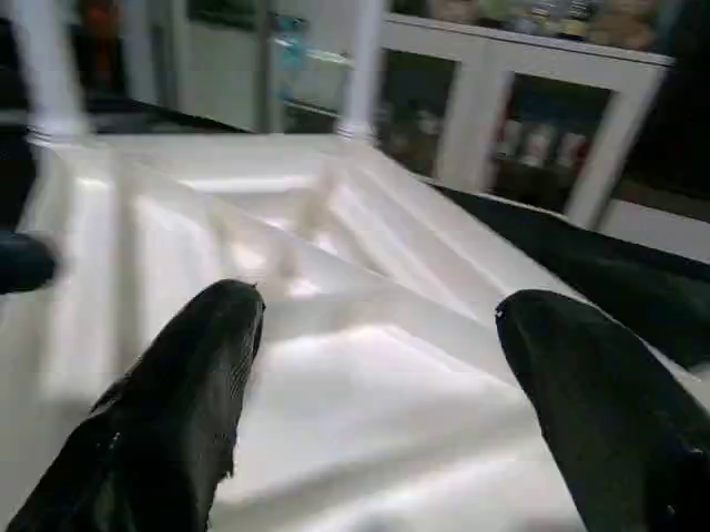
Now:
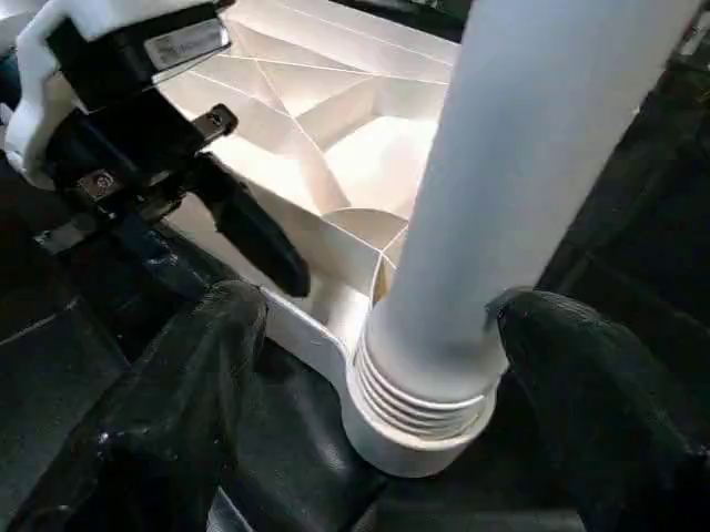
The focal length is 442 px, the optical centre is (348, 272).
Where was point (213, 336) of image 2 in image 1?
on the gripper
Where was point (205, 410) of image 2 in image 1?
on the gripper
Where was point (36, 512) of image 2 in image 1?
on the gripper
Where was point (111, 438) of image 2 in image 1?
on the gripper
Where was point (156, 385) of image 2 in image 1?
on the gripper
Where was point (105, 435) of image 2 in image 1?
on the gripper
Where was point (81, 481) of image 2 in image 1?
on the gripper
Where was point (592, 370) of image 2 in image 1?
on the gripper
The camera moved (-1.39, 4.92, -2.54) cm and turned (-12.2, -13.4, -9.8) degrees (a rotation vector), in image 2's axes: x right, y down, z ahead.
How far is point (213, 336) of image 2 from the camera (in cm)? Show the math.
Same point in image 1: it moves with the camera, so can't triangulate
Estimated depth ≈ 7.8 cm
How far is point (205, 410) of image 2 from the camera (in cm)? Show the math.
Same point in image 1: it moves with the camera, so can't triangulate
Estimated depth ≈ 7.0 cm
